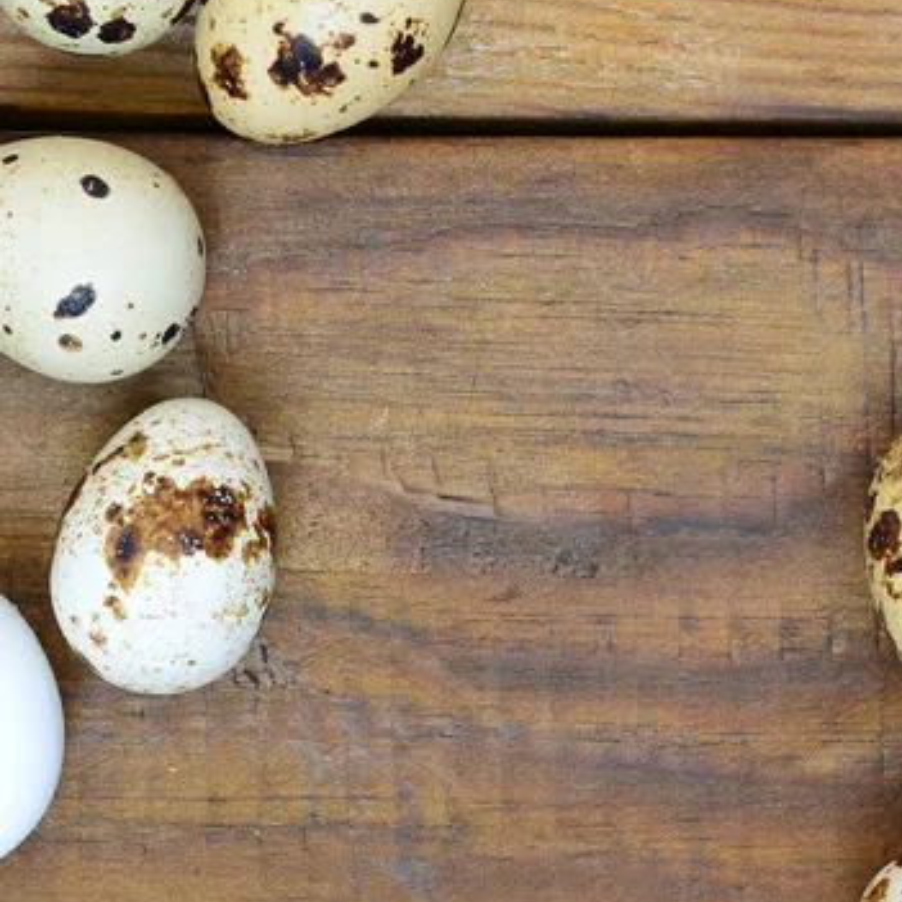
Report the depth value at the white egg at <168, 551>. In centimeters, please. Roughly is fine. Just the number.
29
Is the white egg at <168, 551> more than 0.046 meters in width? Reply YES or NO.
NO
